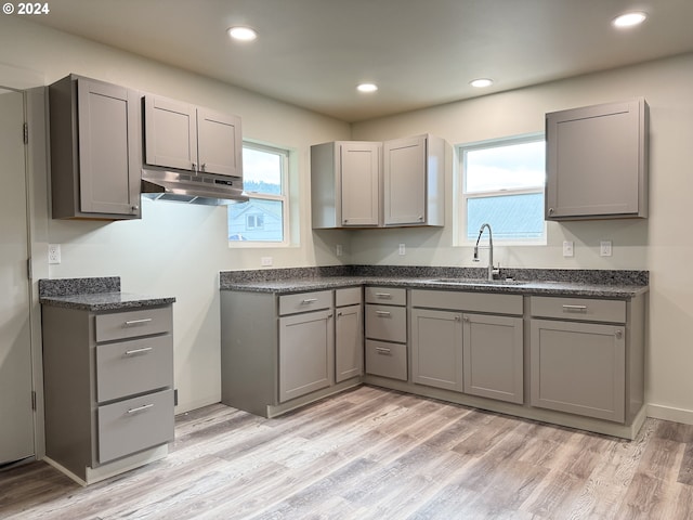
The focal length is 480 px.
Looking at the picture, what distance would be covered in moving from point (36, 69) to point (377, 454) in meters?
2.88

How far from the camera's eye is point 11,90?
2.59 m

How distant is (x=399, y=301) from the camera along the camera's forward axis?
154 inches

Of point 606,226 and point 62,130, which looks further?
point 606,226

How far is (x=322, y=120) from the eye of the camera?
4.60 metres

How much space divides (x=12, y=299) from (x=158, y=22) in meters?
1.71

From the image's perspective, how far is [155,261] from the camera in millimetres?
3240

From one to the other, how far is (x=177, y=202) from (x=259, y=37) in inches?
47.5

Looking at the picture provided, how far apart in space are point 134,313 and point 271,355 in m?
1.09

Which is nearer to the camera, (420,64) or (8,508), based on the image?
(8,508)

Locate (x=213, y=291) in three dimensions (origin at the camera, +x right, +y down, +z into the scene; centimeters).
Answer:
(-100, 24, 364)

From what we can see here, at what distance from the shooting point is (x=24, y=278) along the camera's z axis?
8.67ft

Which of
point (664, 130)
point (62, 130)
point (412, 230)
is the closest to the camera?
point (62, 130)

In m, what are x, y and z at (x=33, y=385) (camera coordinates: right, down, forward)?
(-1.74, 0.69, 2.68)

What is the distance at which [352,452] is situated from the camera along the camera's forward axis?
278cm

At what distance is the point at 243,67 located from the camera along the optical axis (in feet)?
11.1

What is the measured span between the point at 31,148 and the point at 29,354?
1134mm

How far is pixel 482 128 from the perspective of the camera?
13.3 feet

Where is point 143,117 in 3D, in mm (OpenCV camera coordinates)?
(-1203, -844, 2865)

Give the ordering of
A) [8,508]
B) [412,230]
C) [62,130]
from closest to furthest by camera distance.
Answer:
[8,508], [62,130], [412,230]

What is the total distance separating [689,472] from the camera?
8.14 ft

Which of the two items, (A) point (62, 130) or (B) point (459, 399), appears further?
(B) point (459, 399)

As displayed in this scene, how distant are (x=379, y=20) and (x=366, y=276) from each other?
253cm
